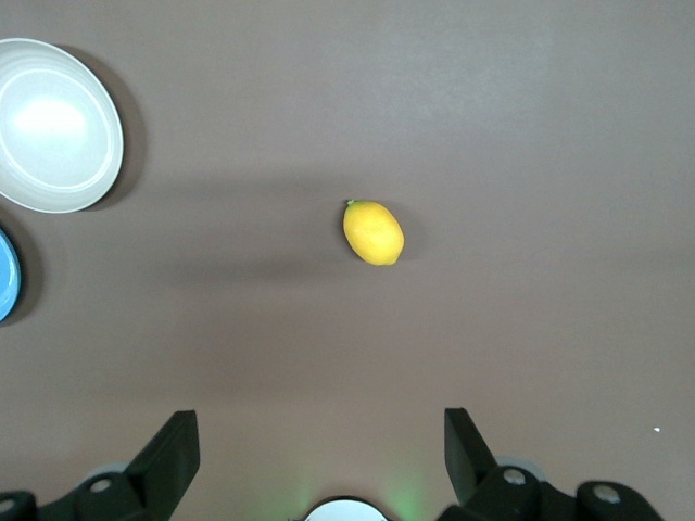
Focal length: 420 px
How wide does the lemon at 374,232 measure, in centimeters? Close to 7.1 cm.
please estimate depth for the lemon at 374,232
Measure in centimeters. About 48.3 cm from the camera.
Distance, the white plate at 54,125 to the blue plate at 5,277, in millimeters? 225 mm
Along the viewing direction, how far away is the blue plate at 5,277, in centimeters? It's roughly 57.0 cm from the lens.
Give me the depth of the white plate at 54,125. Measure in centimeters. Depth: 51.4 cm.
